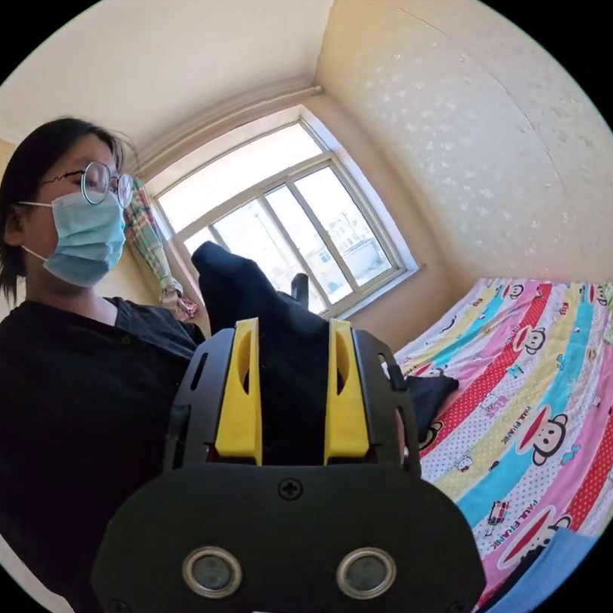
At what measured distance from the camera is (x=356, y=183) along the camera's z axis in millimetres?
2289

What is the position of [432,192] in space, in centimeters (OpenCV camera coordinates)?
(132.9, -120.5, 183.2)

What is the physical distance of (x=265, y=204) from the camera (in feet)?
7.19

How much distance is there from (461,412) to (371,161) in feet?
8.30

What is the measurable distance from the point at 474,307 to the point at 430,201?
1.20 metres

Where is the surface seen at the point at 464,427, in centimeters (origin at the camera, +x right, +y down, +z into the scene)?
(72.9, 51.3, 70.0)

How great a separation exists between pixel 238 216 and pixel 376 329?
1913mm

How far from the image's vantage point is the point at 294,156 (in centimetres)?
226.6

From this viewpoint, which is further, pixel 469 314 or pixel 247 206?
pixel 247 206

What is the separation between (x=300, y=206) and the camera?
7.485 feet

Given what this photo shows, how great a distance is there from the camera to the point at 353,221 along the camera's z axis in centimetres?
241.0

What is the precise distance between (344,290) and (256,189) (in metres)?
1.54

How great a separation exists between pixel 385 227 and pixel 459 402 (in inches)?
81.32

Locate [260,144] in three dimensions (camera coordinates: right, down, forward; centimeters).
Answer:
(-51.8, -205.8, 219.0)

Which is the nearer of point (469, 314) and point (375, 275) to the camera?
point (469, 314)

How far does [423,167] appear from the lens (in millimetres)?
1737

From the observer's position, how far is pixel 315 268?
233.0 cm

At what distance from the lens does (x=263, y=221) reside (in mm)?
2217

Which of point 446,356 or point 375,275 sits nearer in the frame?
point 446,356

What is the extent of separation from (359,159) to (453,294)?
6.313ft

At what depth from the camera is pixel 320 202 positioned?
2335 millimetres
